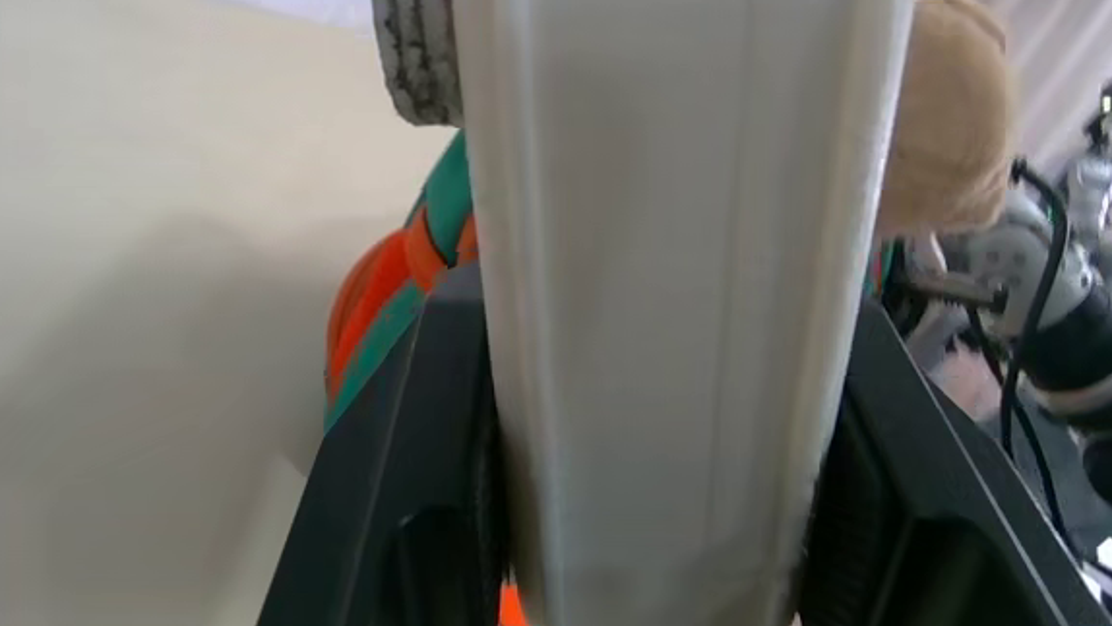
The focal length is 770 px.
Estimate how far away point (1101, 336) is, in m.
0.360
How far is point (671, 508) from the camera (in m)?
0.064
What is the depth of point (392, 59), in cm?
6.4
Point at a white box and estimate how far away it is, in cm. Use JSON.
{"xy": [677, 202], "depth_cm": 5.7}
